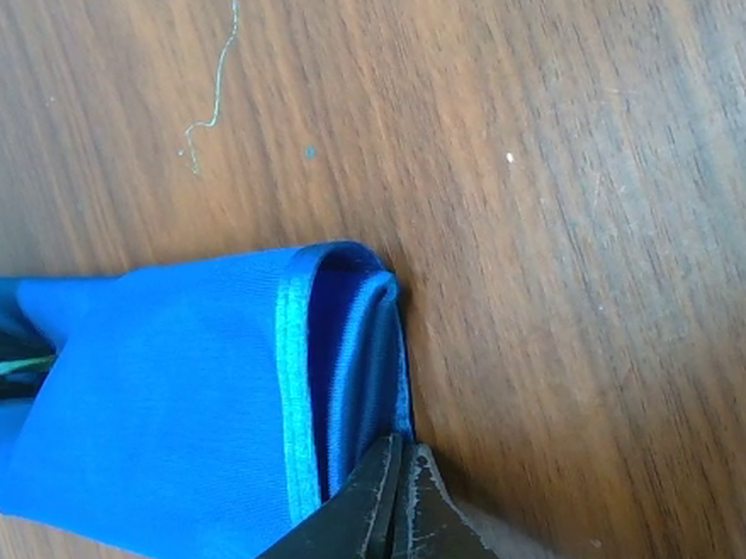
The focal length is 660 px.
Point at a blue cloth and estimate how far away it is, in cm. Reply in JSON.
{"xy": [216, 393], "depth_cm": 15.3}
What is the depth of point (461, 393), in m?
0.144
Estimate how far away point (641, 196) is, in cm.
11.9
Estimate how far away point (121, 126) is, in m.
0.196
